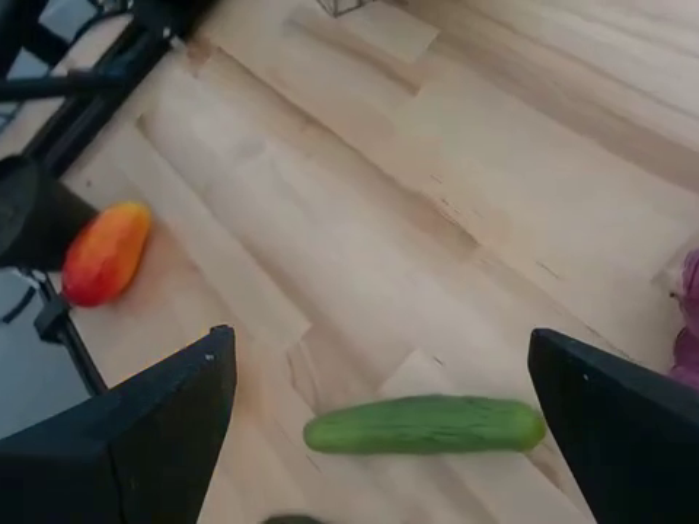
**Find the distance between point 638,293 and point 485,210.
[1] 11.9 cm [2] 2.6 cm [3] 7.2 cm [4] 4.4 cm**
[1]

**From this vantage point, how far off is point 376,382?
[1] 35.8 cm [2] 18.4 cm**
[1]

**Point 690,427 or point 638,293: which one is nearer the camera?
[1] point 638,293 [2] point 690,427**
[2]

